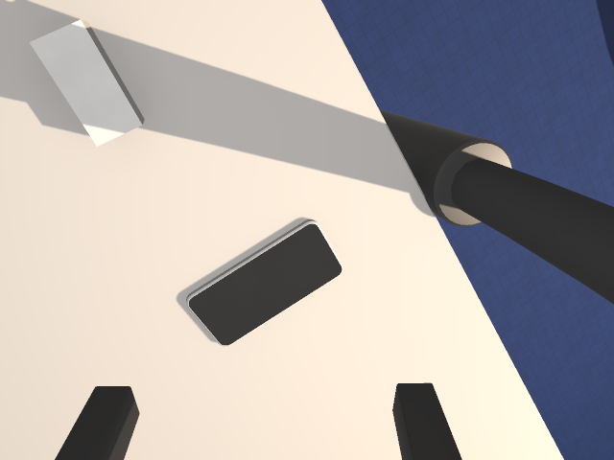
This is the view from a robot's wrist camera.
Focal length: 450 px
The segment joining the phone seen at column 266, row 283 and point column 414, row 113 has a length of one thousand eighty-nine millimetres.
The block seen at column 88, row 81 is at a depth of three hundred ten millimetres.
In camera coordinates, point column 593, row 153 has a depth of one thousand six hundred fifteen millimetres.
The estimated depth of point column 158, row 422 from the camera is four hundred sixty-six millimetres.
In the real scene, the block seen at column 88, row 81 and point column 339, row 234 are separated by two hundred fifty-one millimetres, point to point.
Measured from the camera, point column 339, row 234 is four hundred forty-three millimetres away.
Between point column 498, row 411 and the phone seen at column 266, row 283, the object deeper in the scene is point column 498, row 411.
Point column 533, row 149 appears at a camera distance of one thousand five hundred thirty-seven millimetres.
